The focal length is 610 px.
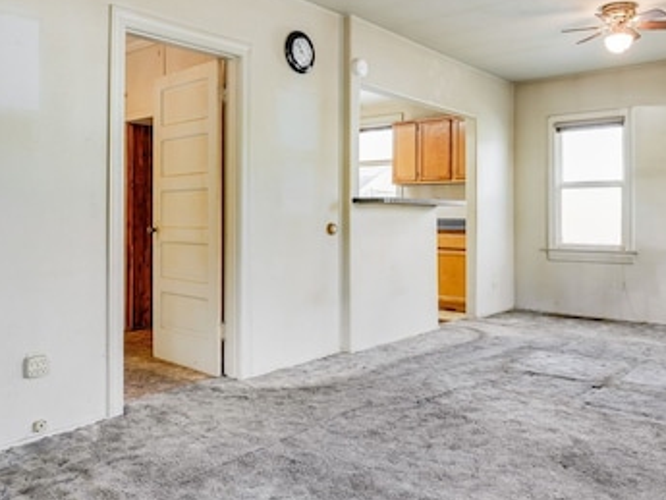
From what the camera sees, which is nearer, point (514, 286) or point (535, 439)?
point (535, 439)

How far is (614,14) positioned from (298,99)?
92.3 inches

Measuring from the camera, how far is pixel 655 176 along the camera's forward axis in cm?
589

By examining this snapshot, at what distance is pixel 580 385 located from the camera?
381 centimetres

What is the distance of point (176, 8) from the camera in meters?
3.48

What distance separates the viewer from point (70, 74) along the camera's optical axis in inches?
119

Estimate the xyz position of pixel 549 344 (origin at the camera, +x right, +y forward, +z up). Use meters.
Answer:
(1.78, 5.01, -0.77)

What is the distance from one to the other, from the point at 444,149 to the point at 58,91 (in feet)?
15.6

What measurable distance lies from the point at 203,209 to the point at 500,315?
3671mm

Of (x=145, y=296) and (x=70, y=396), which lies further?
(x=145, y=296)

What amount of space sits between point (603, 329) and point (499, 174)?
193 cm

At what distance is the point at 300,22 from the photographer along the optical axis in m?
4.26

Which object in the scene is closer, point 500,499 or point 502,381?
point 500,499

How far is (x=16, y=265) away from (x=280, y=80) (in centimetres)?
209

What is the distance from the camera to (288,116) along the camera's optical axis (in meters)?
4.20

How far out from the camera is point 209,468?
2.62 metres

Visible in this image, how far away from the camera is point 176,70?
5053mm

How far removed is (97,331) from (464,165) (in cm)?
462

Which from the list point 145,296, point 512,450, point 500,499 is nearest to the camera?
point 500,499

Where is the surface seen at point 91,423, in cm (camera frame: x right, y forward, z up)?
(-121, 316, -87)

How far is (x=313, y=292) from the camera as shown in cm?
445

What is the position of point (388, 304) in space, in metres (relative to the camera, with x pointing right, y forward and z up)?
(0.47, 5.09, -0.44)

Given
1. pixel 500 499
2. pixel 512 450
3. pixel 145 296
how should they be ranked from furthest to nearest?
pixel 145 296
pixel 512 450
pixel 500 499
